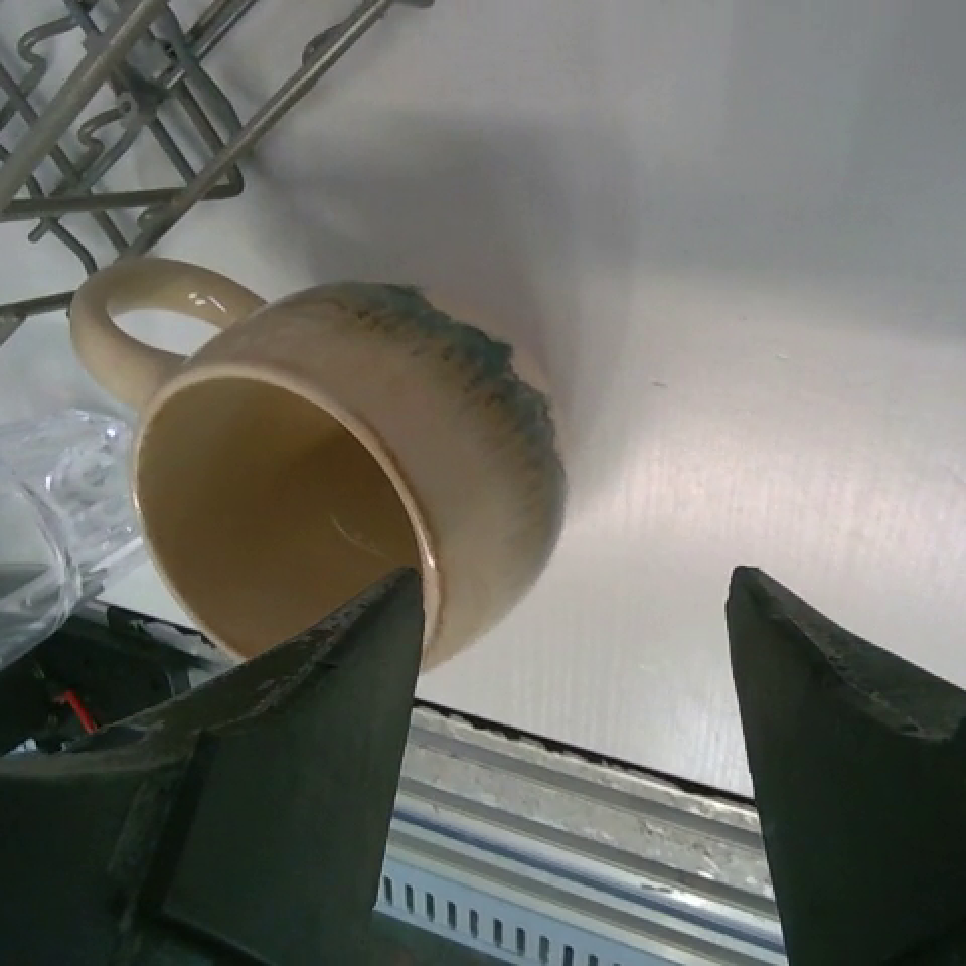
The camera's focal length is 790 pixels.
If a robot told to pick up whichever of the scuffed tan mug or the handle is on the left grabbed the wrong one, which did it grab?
The scuffed tan mug
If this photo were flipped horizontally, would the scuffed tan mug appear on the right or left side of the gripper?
Right
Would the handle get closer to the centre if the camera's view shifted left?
Yes
